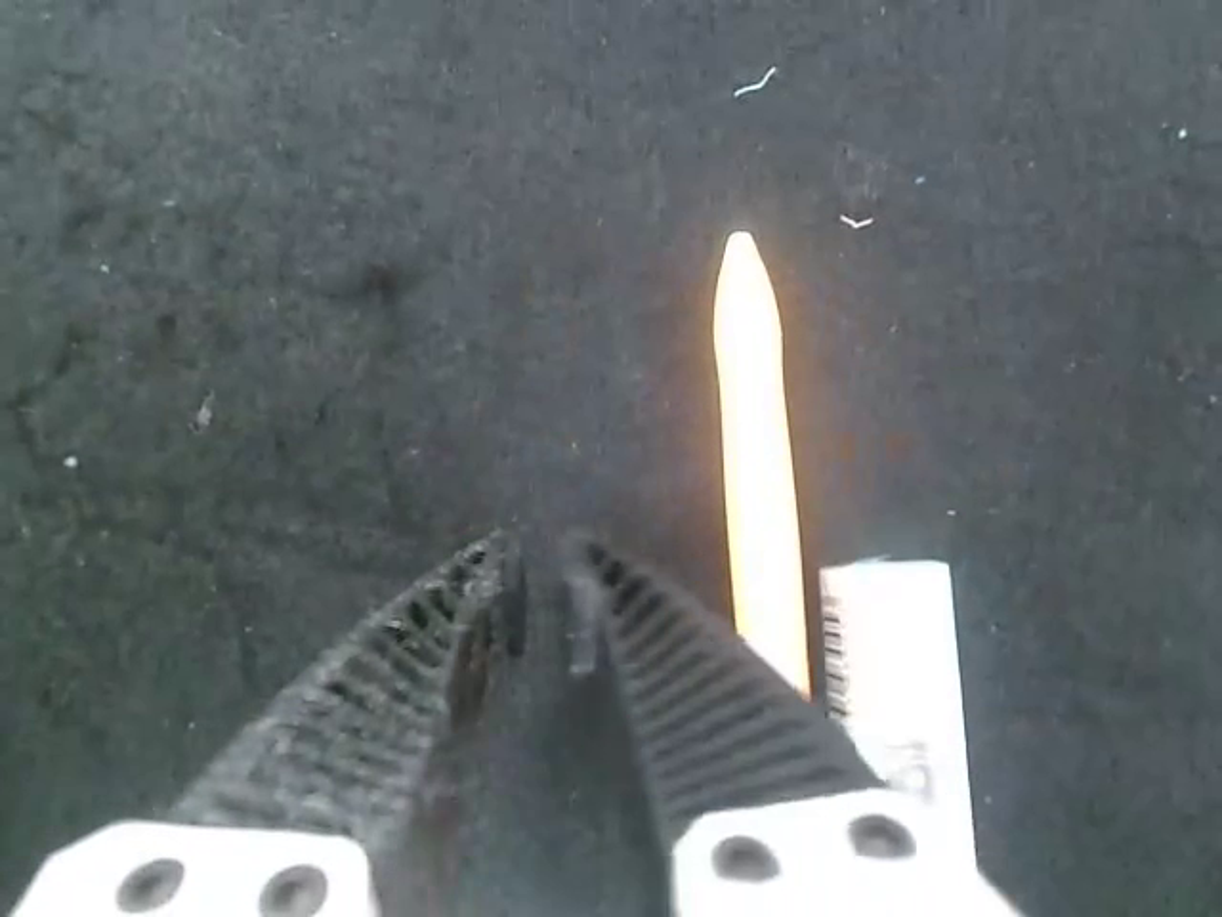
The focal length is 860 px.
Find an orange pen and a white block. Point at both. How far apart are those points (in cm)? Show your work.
Orange pen: pixel (753, 440), depth: about 13.8 cm
White block: pixel (894, 667), depth: about 13.1 cm
Difference in the image plane: about 3.9 cm
Depth difference = 13.8 - 13.1 = 0.7 cm
Straight-line distance = sqrt(difference in the image plane^2 + depth difference^2) = sqrt(3.9^2 + 0.7^2) = 4.0 cm
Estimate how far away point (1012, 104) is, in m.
0.160
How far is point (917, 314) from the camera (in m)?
0.154
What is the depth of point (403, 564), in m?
0.146
